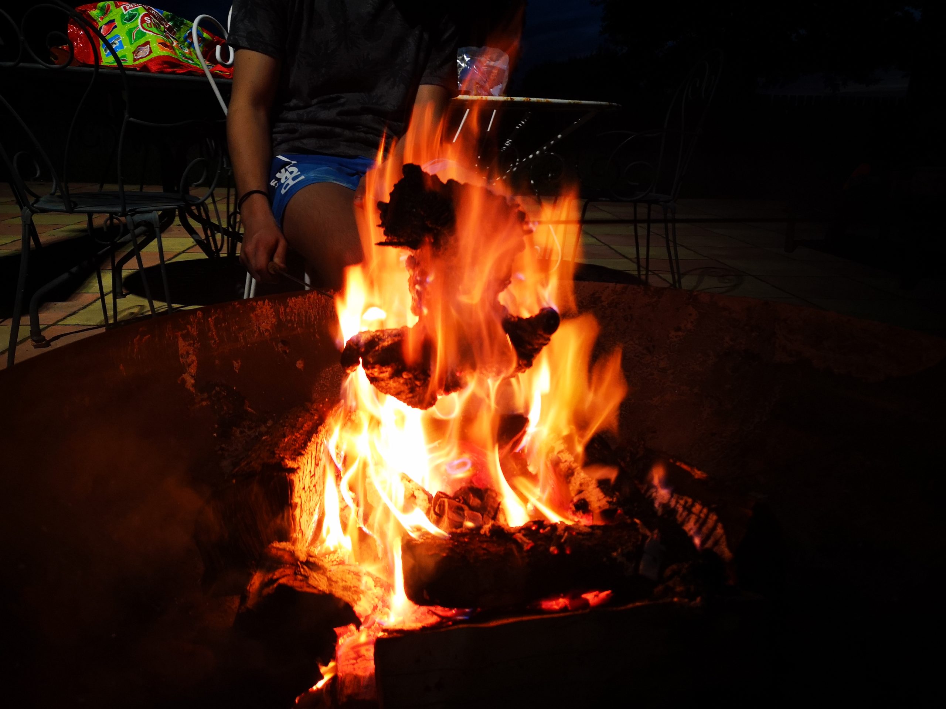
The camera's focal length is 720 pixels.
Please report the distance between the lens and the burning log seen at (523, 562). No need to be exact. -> About 81 cm.
